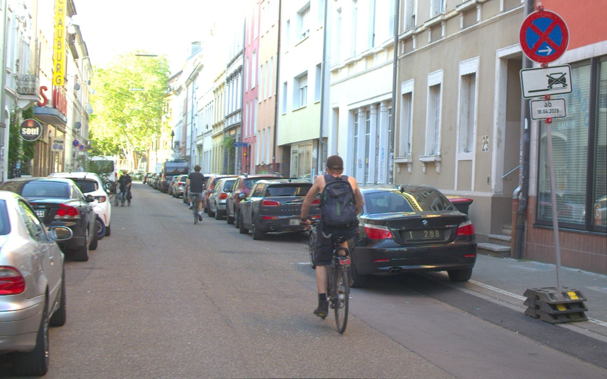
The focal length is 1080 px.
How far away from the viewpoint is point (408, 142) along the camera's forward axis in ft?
94.0

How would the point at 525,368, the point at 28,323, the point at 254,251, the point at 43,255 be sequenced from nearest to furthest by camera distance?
the point at 28,323
the point at 43,255
the point at 525,368
the point at 254,251

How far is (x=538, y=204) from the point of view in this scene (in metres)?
19.3

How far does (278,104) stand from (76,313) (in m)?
41.3

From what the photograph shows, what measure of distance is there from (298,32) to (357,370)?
40503 mm

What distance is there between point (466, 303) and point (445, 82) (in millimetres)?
11884

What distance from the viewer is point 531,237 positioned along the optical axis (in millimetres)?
19431

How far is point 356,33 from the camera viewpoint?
1415 inches

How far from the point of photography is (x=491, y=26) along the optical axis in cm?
2229

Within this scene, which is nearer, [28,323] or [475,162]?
[28,323]

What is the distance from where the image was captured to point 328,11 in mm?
40627

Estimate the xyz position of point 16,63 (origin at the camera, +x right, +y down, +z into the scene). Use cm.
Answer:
(-1167, -500, 4444)

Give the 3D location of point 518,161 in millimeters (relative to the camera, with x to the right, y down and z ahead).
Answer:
(4244, -468, 21215)

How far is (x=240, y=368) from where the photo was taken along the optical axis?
8.67 m

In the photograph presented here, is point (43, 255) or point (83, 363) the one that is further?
point (83, 363)

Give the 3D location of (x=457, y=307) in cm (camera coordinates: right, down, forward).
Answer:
(204, 159, 1418)

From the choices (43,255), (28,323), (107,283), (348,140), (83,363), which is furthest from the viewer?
(348,140)

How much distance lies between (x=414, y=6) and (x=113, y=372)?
21.5 meters

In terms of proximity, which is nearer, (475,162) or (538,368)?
(538,368)

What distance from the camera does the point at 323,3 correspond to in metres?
41.3

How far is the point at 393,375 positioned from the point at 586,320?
12.8ft

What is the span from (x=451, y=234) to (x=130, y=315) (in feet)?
16.6

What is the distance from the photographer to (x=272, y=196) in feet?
85.1
